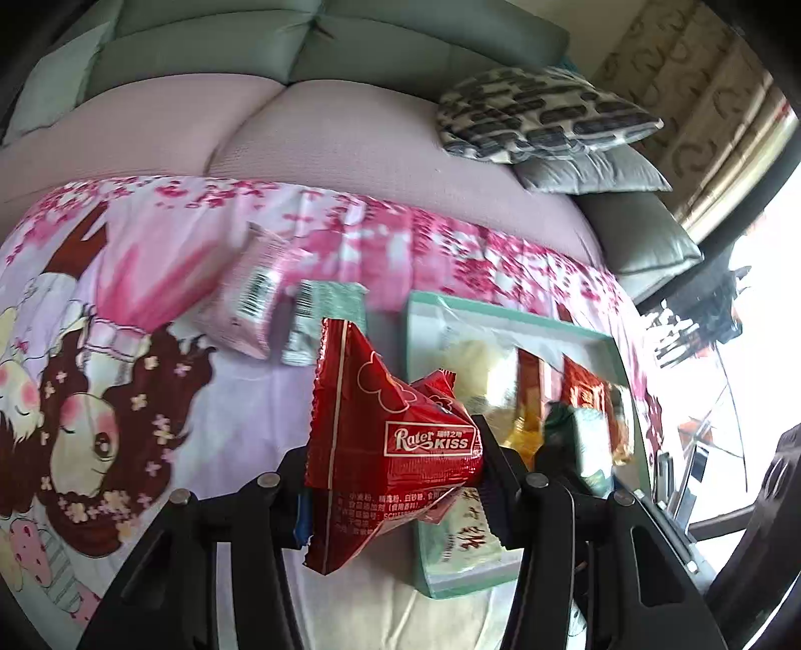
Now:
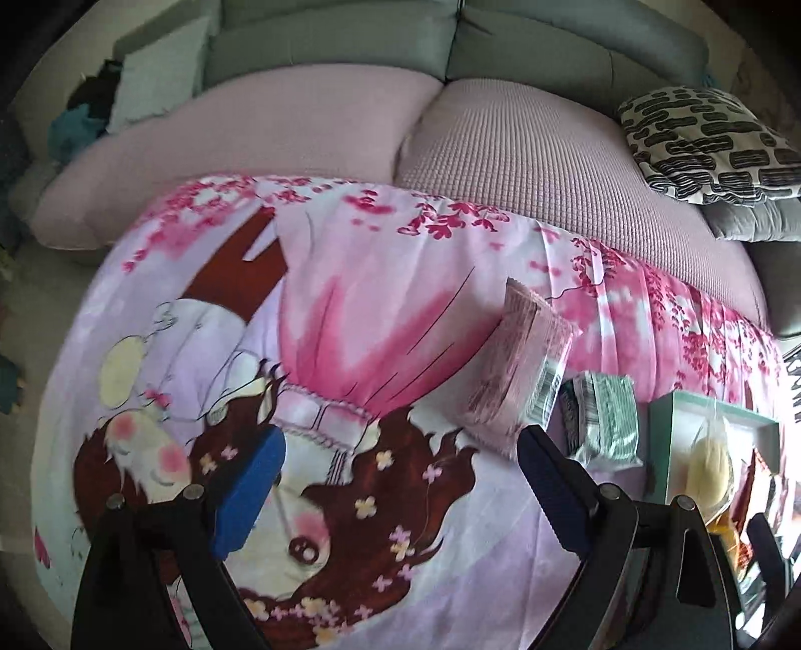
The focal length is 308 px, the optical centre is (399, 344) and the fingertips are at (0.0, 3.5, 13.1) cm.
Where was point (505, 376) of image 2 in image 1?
[224, 284]
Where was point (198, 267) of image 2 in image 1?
[54, 251]
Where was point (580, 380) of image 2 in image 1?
[300, 285]
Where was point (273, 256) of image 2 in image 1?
[100, 235]
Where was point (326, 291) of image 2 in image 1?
[127, 254]
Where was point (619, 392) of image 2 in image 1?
[341, 293]
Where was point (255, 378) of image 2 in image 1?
[79, 318]
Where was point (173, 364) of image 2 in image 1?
[32, 319]
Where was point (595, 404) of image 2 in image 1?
[310, 301]
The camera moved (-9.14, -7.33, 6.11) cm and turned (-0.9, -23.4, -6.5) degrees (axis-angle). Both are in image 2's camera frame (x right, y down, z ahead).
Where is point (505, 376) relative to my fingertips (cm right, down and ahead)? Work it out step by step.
Same point in image 1: (224, 284)
Lens distortion: too large to triangulate
Depth ~ 16.2 cm
Right of the camera ~ 5.9 cm
Down from the camera ~ 1.8 cm
From the fingertips = (right, down, depth) - fingertips = (5.9, 1.8, 16.2) - (0.0, 3.5, 13.1) = (5.9, -1.7, 3.1) cm
Between the fingers? no
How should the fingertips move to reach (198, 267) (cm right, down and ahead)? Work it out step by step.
Same point in image 1: (54, 251)
Lens distortion: too large to triangulate
Depth ~ 21.6 cm
Right of the camera ~ -17.0 cm
Down from the camera ~ -6.5 cm
From the fingertips = (right, down, depth) - fingertips = (-17.0, -6.5, 21.6) - (0.0, 3.5, 13.1) = (-17.0, -10.0, 8.5) cm
Between the fingers? no
